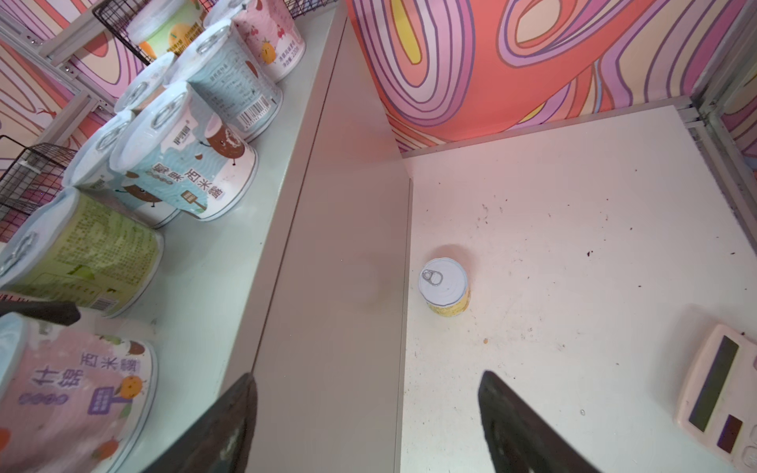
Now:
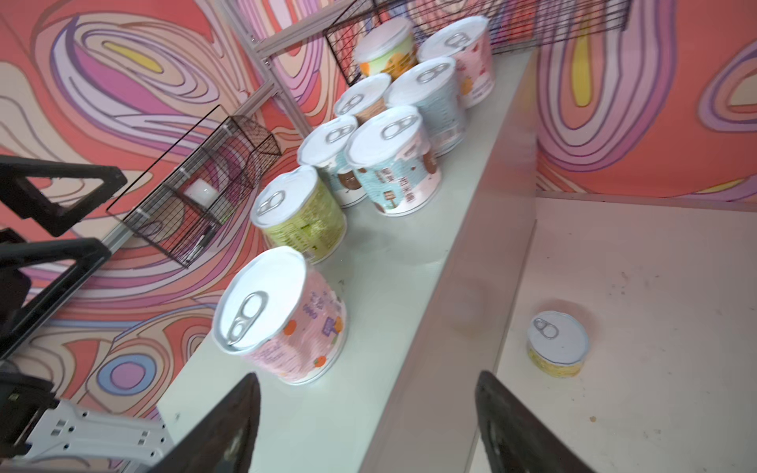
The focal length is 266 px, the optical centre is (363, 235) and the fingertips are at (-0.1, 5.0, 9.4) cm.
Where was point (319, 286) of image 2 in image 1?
[66, 354]
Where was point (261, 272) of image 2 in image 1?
out of view
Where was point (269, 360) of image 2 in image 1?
out of view
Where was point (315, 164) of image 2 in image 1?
[78, 182]
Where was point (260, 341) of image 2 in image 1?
out of view
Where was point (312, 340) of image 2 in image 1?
[69, 432]
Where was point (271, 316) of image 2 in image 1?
out of view
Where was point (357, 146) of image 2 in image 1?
[127, 147]
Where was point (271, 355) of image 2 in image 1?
out of view
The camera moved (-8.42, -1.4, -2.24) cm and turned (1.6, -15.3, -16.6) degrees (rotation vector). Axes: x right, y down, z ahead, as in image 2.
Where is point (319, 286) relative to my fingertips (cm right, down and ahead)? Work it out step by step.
In image 1: (66, 354)
Lens distortion: small
With the camera's turn undone = (66, 354) rotated by (-1.6, 15.3, 16.6) degrees = (173, 274)
Disparity in x = 173 − 319 = -146 px
Pixels from centre = 173 − 363 = -190 px
Depth = (focal length × move right − pixels from centre × move ahead) ÷ disparity = (266 × (-8.42) − (-190) × (-2.24)) ÷ (-146) = (-2239.72 − 425.6) ÷ (-146) = -2665.32 ÷ (-146) = 18.3 cm
Right of the camera ≈ -3.0 cm
Down from the camera ≈ 3.3 cm
Offset = (right, down, depth) − fingertips = (-3.0, 3.3, 18.3) − (-0.1, 5.0, 9.4) = (-2.9, -1.7, 8.9) cm
Between the fingers? no
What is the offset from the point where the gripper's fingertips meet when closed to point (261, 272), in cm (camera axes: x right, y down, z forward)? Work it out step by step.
In image 1: out of view, so can't triangulate
Estimated depth ≈ 19.6 cm
Right of the camera = (x − centre x) × depth ÷ focal length = (261 − 363) × 19.6 ÷ 266 = -7.5 cm
Down from the camera = (y − centre y) × depth ÷ focal length = (272 − 235) × 19.6 ÷ 266 = 2.7 cm
Offset = (right, down, depth) − fingertips = (-7.5, 2.7, 19.6) − (-0.1, 5.0, 9.4) = (-7.4, -2.3, 10.2) cm
Between the fingers? no
